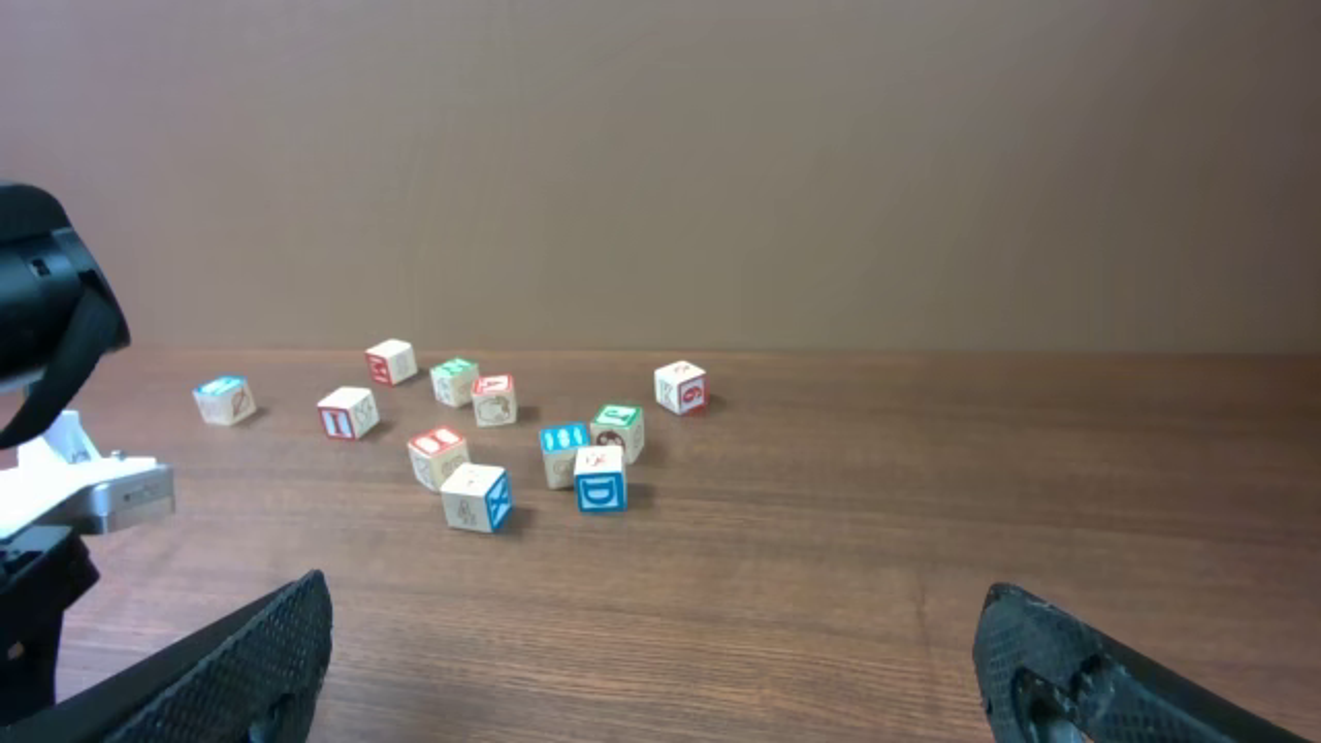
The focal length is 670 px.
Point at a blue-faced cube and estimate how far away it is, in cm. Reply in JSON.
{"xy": [566, 440], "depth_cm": 43.8}
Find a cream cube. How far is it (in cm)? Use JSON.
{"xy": [351, 413], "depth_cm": 51.5}
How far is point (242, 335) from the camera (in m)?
0.718
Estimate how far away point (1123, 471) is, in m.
0.418
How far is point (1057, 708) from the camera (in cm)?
7.7
